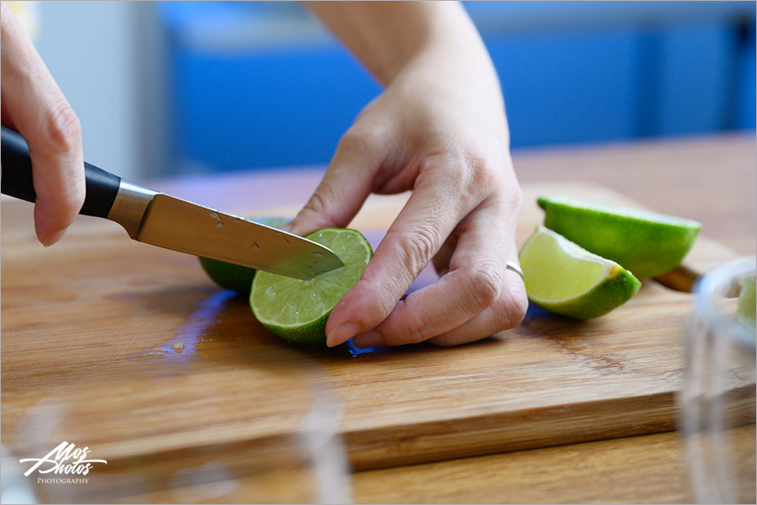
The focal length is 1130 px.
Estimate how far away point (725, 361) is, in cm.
27.4
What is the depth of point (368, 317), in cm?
38.2
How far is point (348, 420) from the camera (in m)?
0.347
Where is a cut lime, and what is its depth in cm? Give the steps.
Location: (622, 234)
Endpoints: (540, 205), (688, 251)
Span in the image = sqrt((688 - 540)^2 + (251 - 205)^2) = 155 px
True span: about 6.1 cm
Distance from the camera = focal length * true span / span in the image = 1130 * 6.1 / 155 = 44.5 cm
